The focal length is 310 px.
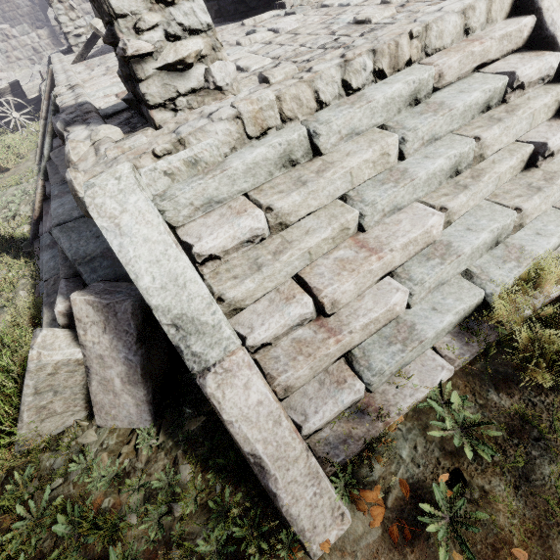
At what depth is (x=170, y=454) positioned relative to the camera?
2261 millimetres

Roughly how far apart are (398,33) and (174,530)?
3.64m

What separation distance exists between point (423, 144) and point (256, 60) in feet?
6.03

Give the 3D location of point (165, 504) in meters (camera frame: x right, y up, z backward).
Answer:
(-0.74, -1.46, -2.05)

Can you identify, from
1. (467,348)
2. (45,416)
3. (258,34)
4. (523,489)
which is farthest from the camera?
(258,34)

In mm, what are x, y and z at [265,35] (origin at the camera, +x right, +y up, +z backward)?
(-170, 3021, -3899)

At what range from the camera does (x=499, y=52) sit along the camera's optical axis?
252cm

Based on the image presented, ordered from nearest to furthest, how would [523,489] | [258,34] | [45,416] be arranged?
[523,489]
[45,416]
[258,34]

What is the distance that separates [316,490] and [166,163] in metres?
2.10

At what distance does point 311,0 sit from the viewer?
4.97m

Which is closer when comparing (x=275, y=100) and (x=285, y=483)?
(x=285, y=483)

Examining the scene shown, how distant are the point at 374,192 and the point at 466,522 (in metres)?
2.03

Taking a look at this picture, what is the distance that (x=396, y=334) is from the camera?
2.16 metres

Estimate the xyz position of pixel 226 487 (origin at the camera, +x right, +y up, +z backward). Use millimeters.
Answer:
(-339, -1326, -2006)

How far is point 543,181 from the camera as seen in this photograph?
8.11 feet

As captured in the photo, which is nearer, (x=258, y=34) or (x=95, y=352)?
(x=95, y=352)

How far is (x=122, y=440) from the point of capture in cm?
243

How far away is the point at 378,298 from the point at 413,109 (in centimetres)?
152

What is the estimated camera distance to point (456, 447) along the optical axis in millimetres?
1867

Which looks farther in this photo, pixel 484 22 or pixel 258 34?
pixel 258 34

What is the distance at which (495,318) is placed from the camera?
2.21 meters

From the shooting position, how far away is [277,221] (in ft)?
6.69

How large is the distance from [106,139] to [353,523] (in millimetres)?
2903
